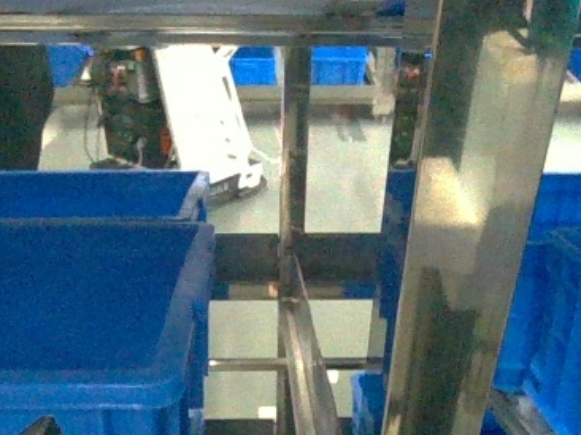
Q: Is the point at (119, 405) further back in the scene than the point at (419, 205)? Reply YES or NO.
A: YES
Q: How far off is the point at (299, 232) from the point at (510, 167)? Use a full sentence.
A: In the real scene, the point at (510, 167) and the point at (299, 232) are separated by 0.822 m, point to point.
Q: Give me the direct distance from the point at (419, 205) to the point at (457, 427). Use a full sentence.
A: As the crow flies, the point at (419, 205) to the point at (457, 427) is 0.095 m.
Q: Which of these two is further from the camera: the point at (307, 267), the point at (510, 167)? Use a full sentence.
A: Of the point at (307, 267) and the point at (510, 167), the more distant from the viewpoint is the point at (307, 267).
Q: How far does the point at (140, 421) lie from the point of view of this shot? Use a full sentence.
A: Relative to the camera, the point at (140, 421) sits at a depth of 0.336 m.
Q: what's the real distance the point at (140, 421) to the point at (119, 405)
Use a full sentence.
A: The distance from the point at (140, 421) to the point at (119, 405) is 0.028 m.
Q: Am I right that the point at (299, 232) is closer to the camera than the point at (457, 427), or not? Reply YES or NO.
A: NO
